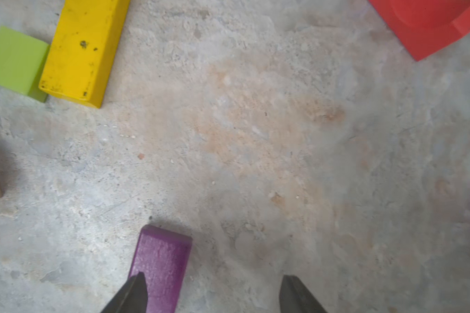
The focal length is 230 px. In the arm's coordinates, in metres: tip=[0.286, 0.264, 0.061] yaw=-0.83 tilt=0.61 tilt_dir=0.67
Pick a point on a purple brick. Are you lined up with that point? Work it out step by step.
Purple brick: at (164, 247)
Spot straight below the gripper: (212, 252)
Gap right in the image ≈ -0.025 m
Gap up in the image ≈ 0.007 m
Image right, in the arm's axes = (cos(yaw), sin(yaw)) = (cos(-0.83), sin(-0.83)) = (0.675, -0.738)
Image up, in the arm's axes = (-sin(yaw), cos(yaw)) = (0.738, 0.675)
Move = gap right × image right + gap up × image up = -0.025 × (0.675, -0.738) + 0.007 × (0.738, 0.675) = (-0.012, 0.023) m
New position = tip + move = (0.286, 0.264) + (-0.012, 0.023) = (0.274, 0.287) m
Length of the move = √((-0.012)² + 0.023²) = 0.026 m
Lined up (within 0.02 m)? 0.026 ≥ 0.02, so no
